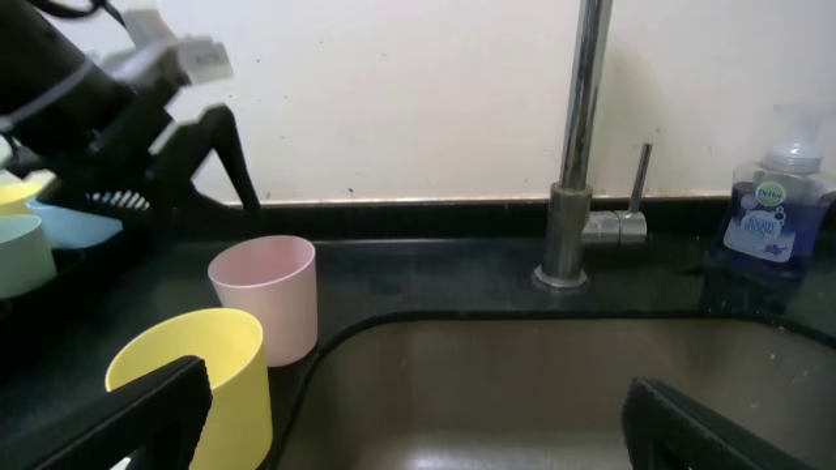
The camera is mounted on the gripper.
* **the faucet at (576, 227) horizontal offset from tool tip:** right by 5.4 inches
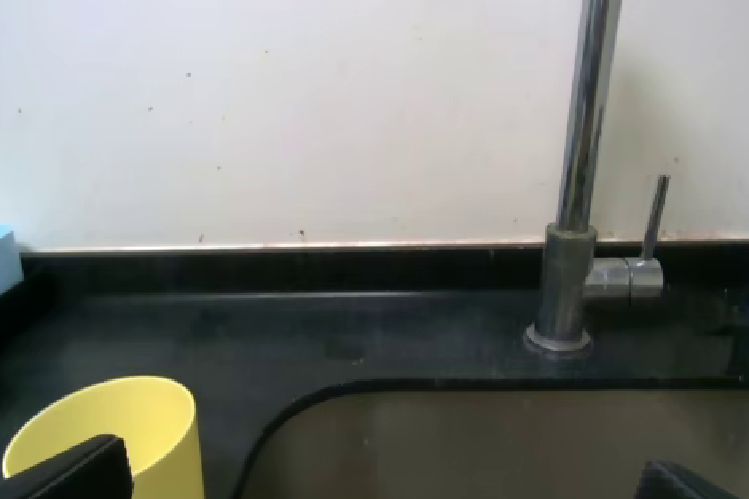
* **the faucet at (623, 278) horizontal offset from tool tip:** right by 6.7 inches
